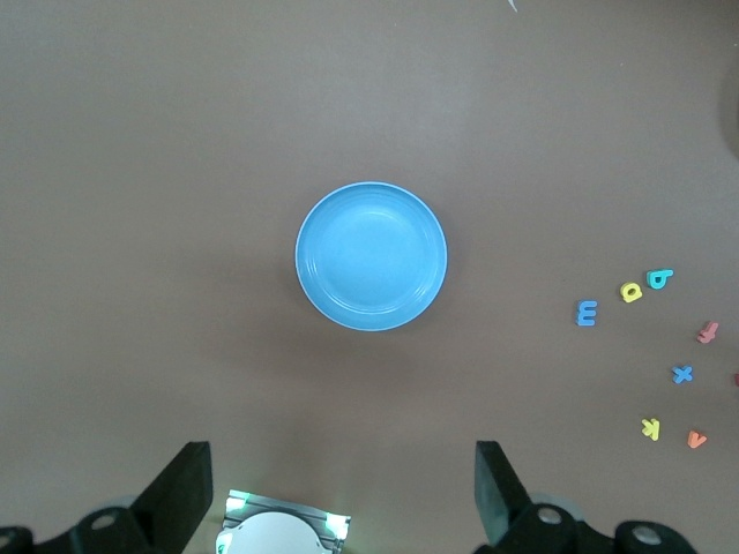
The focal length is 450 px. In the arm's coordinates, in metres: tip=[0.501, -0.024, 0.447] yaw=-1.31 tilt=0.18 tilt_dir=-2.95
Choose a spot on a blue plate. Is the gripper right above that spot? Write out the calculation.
Blue plate: at (371, 248)
Going straight down, the gripper lands at: (368, 241)
Offset right in the picture ~ 0.003 m
Offset up in the picture ~ -0.010 m
Picture right, in the arm's axes = (cos(yaw), sin(yaw)) = (cos(-1.31), sin(-1.31)) = (0.258, -0.966)
Picture up, in the arm's axes = (-sin(yaw), cos(yaw)) = (0.966, 0.258)
Move = offset right * picture right + offset up * picture up = 0.003 * (0.258, -0.966) + (-0.010) * (0.966, 0.258) = (-0.009, -0.005) m
New position = tip + move = (0.501, -0.024) + (-0.009, -0.005) = (0.492, -0.029) m
Distance to move = sqrt((-0.009)**2 + (-0.005)**2) = 0.010 m
Lined up (within 0.02 m)? 0.010 < 0.02, so yes
